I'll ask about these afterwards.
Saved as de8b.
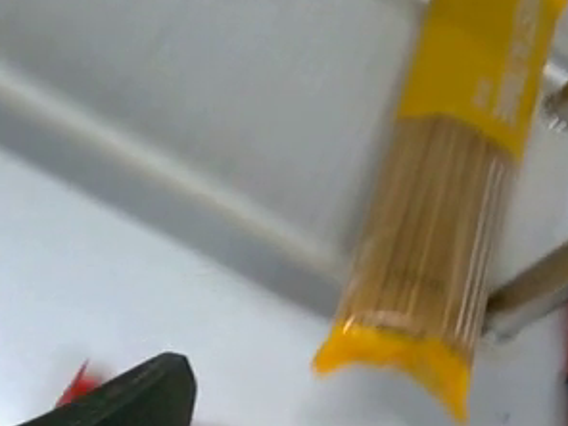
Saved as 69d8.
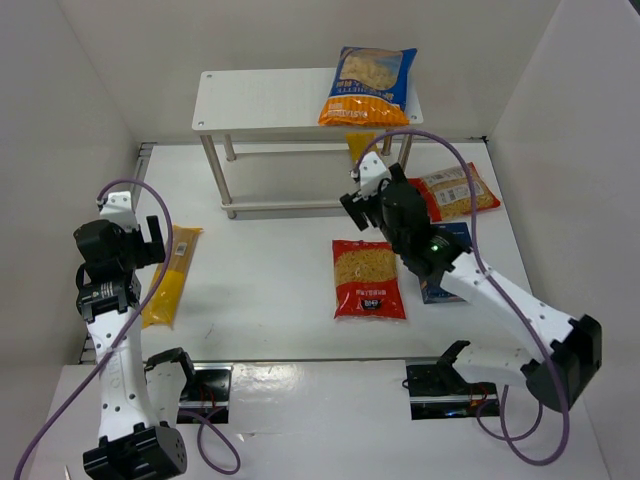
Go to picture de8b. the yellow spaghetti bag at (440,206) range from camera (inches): 14.7
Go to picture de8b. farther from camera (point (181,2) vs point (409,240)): point (181,2)
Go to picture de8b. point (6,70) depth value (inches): 15.0
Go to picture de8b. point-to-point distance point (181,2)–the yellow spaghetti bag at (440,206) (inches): 7.0
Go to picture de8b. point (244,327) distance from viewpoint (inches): 16.8
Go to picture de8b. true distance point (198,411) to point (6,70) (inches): 7.5
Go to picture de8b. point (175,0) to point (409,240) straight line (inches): 7.2
